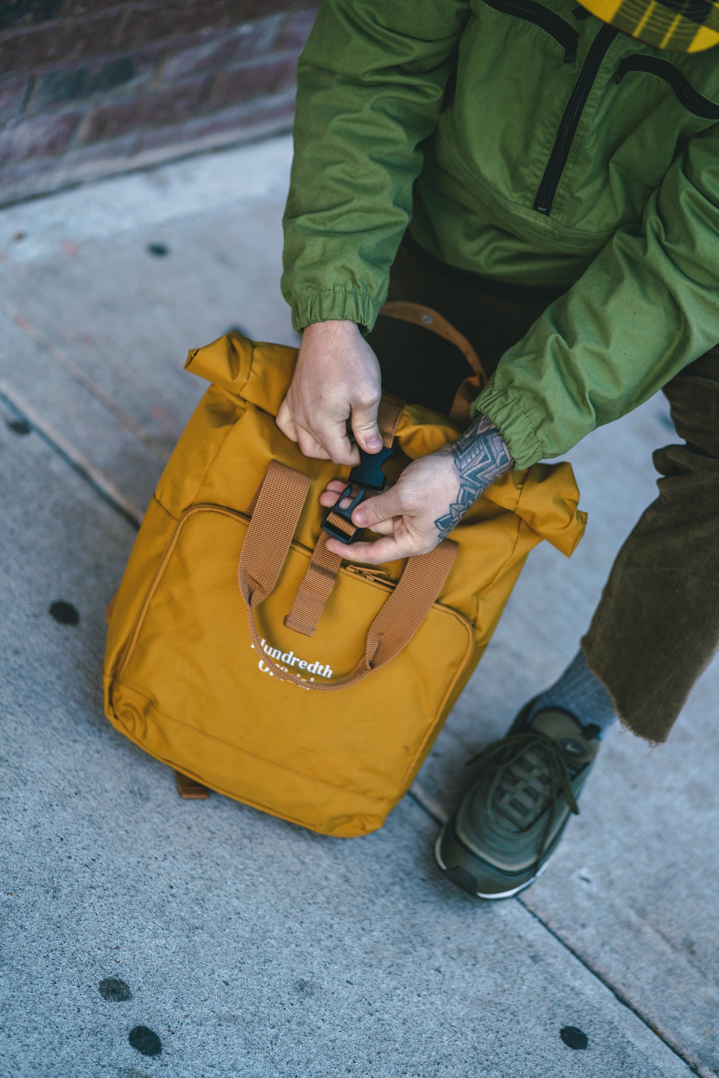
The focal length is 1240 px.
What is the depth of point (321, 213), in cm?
100.1
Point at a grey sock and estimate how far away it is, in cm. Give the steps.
Position in the image: (579, 696)
Opposite edges: (554, 683), (616, 715)
Apparent span = sqrt((616 - 554)^2 + (715 - 683)^2) = 70 px
True span ≈ 6.6 cm
Distance = focal length * true span / apparent span = 1240 * 6.6 / 70 = 116.9 cm
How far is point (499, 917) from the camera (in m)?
1.10
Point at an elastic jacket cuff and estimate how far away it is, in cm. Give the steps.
Position in the image: (334, 307)
Opposite edges: (292, 309), (378, 306)
Apparent span = sqrt((378 - 292)^2 + (309 - 306)^2) = 86 px
True span ≈ 6.9 cm
Distance = focal length * true span / apparent span = 1240 * 6.9 / 86 = 99.5 cm
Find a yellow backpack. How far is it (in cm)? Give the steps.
Position in the image: (298, 614)
Opposite edges: (229, 796), (427, 308)
Apparent span = sqrt((427 - 229)^2 + (796 - 308)^2) = 527 px
True span ≈ 43.2 cm
Distance = focal length * true span / apparent span = 1240 * 43.2 / 527 = 101.6 cm
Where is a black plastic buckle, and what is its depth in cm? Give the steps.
Position in the image: (364, 484)
Opposite edges: (332, 537), (384, 445)
Apparent span = sqrt((384 - 332)^2 + (537 - 445)^2) = 106 px
True span ≈ 8.6 cm
Distance = focal length * true span / apparent span = 1240 * 8.6 / 106 = 100.6 cm
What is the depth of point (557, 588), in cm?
141.9
